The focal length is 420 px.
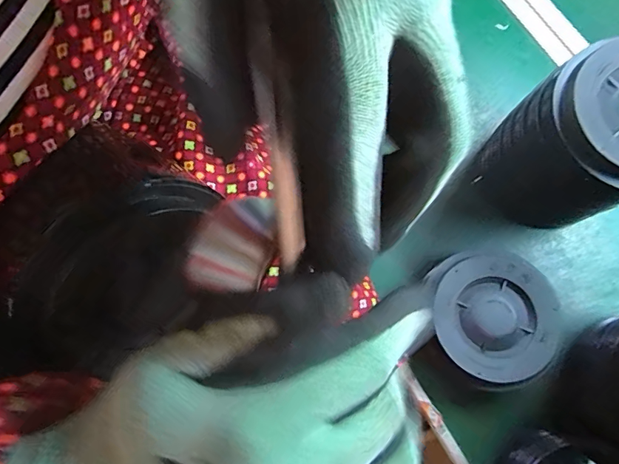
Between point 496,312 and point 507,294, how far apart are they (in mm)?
19

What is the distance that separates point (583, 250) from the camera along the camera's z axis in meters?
0.434

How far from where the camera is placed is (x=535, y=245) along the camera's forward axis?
1.430ft

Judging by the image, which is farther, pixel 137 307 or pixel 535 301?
pixel 535 301

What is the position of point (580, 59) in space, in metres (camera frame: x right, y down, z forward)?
(0.209, -0.134, 0.334)

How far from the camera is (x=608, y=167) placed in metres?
0.309

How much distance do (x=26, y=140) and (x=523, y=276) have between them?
1.265ft

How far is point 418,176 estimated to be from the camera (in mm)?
120

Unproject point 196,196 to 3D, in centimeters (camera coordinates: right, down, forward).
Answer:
(-5.9, -1.9, 21.9)

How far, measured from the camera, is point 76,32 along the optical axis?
20.6 centimetres

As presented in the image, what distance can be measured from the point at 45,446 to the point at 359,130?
15.2 centimetres

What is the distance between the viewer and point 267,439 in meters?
0.121

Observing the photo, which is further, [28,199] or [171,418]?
[28,199]

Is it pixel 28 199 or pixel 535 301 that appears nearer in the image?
pixel 28 199

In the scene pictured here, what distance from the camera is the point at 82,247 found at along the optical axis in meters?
0.211

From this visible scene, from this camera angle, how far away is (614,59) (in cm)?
32.4

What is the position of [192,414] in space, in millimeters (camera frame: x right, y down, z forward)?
(-36, 55, 127)

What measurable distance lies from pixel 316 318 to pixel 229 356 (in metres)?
0.034

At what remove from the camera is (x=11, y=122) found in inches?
7.63

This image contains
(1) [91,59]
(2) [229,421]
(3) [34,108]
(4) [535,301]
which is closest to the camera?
(2) [229,421]

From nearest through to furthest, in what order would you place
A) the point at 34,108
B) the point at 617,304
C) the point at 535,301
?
the point at 34,108 < the point at 535,301 < the point at 617,304

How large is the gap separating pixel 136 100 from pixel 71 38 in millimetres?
134

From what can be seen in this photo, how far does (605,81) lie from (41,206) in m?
0.388
